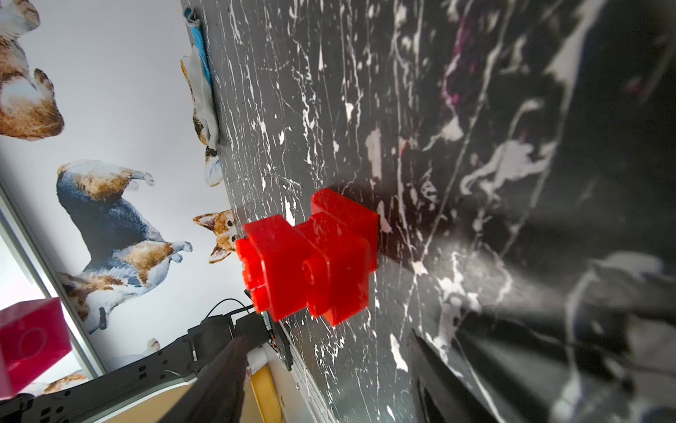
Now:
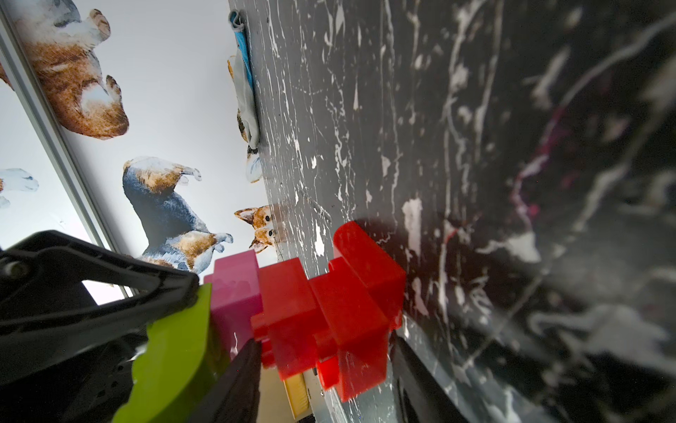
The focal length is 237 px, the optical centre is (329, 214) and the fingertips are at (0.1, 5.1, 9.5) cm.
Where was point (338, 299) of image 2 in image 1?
[322, 231]
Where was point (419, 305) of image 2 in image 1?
[384, 226]
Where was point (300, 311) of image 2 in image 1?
[290, 245]
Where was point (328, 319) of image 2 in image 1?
[315, 246]
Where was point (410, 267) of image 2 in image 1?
[374, 195]
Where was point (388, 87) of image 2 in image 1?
[348, 40]
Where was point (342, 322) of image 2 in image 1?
[328, 246]
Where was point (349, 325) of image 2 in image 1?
[334, 247]
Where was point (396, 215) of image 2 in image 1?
[361, 152]
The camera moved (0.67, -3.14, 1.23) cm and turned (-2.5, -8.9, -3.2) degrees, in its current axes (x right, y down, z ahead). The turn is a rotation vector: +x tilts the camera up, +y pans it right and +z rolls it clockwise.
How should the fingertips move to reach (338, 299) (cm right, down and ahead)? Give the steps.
Match in image 1: (322, 231)
Lens distortion: small
Without the rotation = (322, 231) rotated by (2.5, 8.9, 3.2) degrees = (358, 221)
Parallax in y = 221 - 299 = -78 px
Pixels from centre = 221 - 214 = 7 px
Depth = (focal length * move down - pixels from centre * move ahead) / parallax = (237 * (-3.14) - 7 * 1.23) / (-78) = (-744.18 - 8.61) / (-78) = -752.79 / (-78) = 9.7 cm
Right of the camera ≈ 0.4 cm
Down from the camera ≈ 3.2 cm
From the fingertips = (right, down, depth) - fingertips = (0.4, 3.2, 9.7) - (0.1, 5.1, 9.5) = (0.3, -1.9, 0.2) cm
Between the fingers? maybe
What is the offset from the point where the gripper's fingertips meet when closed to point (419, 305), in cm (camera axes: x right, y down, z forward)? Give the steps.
Match in image 1: (384, 226)
Lens distortion: small
Without the rotation = (384, 226) rotated by (2.5, 8.9, 3.2) degrees = (424, 220)
Parallax in y = 220 - 305 = -85 px
Pixels from centre = 220 - 214 = 6 px
Depth = (focal length * move down - pixels from centre * move ahead) / parallax = (237 * (-3.14) - 6 * 1.23) / (-85) = (-744.18 - 7.38) / (-85) = -751.56 / (-85) = 8.8 cm
Right of the camera ≈ 3.4 cm
Down from the camera ≈ 3.2 cm
From the fingertips = (right, down, depth) - fingertips = (3.4, 3.2, 8.8) - (0.1, 5.1, 9.5) = (3.3, -1.9, -0.7) cm
Between the fingers? no
